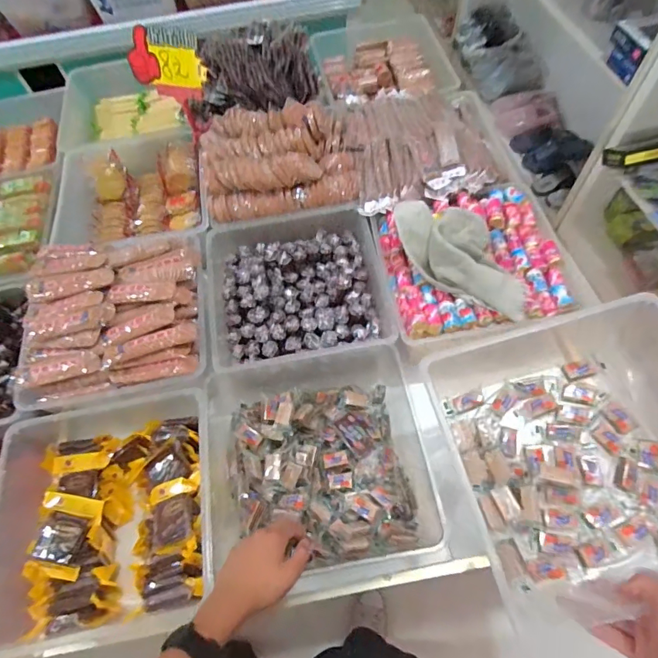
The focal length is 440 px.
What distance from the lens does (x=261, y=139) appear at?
0.779 m

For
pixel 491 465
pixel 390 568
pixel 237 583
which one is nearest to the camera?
pixel 237 583

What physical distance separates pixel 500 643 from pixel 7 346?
1.264 m

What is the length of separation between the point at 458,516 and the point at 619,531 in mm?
211

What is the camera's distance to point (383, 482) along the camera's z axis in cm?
67.5

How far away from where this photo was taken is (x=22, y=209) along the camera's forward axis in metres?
0.871

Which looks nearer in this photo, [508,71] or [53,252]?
[53,252]

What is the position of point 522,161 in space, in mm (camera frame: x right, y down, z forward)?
(701, -608, 1584)

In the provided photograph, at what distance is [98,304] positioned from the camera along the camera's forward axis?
27.30 inches

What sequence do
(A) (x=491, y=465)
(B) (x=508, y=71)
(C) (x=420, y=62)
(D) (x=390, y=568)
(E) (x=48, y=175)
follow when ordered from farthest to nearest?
(B) (x=508, y=71)
(C) (x=420, y=62)
(E) (x=48, y=175)
(D) (x=390, y=568)
(A) (x=491, y=465)

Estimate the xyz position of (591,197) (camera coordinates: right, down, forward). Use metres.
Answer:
(0.852, -0.427, 1.418)

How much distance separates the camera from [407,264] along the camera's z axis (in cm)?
73.2

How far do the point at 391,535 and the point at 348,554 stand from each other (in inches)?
2.59

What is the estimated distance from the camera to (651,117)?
3.770ft

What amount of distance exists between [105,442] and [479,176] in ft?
2.540

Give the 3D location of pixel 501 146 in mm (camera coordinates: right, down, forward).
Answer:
(621, -659, 1574)

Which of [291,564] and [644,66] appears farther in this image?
[644,66]

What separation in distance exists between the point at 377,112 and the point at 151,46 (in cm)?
41.2

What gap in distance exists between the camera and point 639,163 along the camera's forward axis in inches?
45.77

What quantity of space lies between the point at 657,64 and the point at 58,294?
1404mm

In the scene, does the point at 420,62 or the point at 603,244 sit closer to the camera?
the point at 420,62

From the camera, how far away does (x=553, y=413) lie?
596 mm

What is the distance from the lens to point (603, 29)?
1.254 metres
